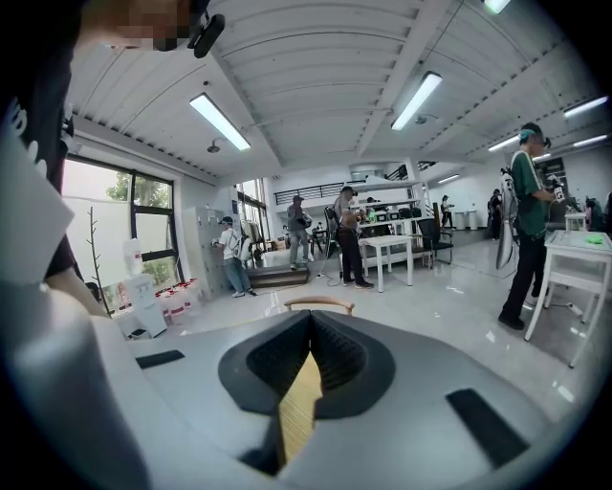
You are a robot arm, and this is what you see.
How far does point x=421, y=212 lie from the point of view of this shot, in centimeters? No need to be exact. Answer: It's 290 cm away.
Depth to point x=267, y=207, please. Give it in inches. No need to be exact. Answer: 186 in from the camera.
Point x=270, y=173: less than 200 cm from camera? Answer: no
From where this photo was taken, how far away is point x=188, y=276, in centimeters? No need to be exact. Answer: Its depth is about 245 cm.
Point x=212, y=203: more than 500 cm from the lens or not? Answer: no
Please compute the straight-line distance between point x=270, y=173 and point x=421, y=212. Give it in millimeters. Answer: 3825 mm or so.
